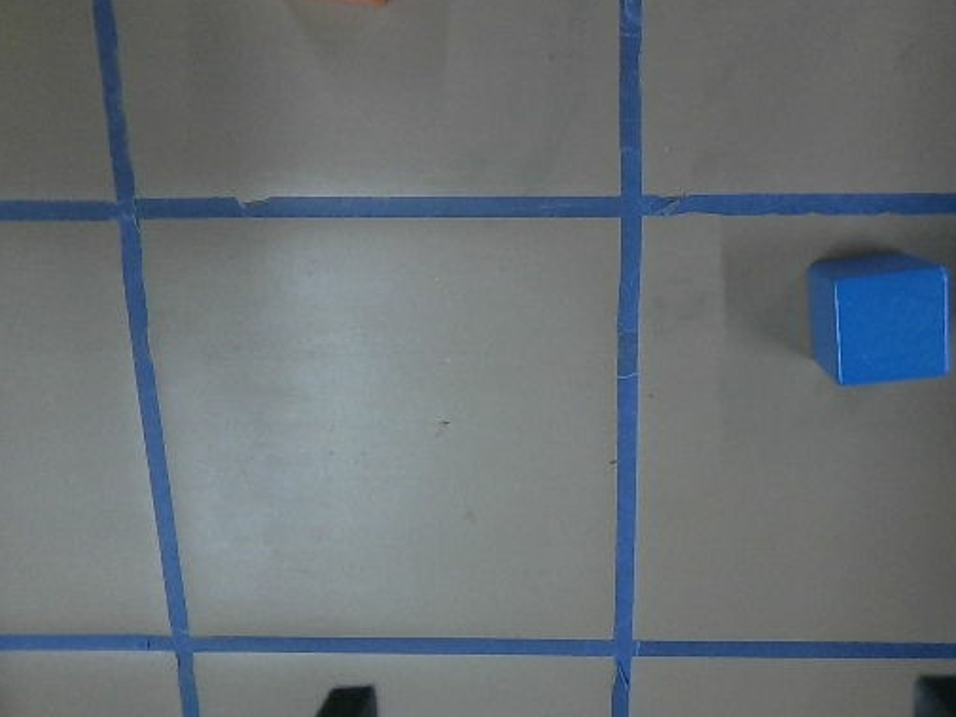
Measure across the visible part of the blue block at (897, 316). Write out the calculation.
Physical size ≈ 5.9 cm
Endpoints: (813, 323), (947, 313)
Apparent size = sqrt((947 - 813)^2 + (323 - 313)^2) = 134 px
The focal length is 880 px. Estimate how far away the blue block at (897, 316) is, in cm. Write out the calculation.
Distance = focal length * physical size / apparent size = 880 * 5.9 / 134 = 38.7 cm
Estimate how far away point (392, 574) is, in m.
0.478
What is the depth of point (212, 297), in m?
0.439
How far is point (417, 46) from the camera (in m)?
0.404
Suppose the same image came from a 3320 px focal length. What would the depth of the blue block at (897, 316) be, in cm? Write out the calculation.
Distance = focal length * physical size / apparent size = 3320 * 5.9 / 134 = 146.2 cm
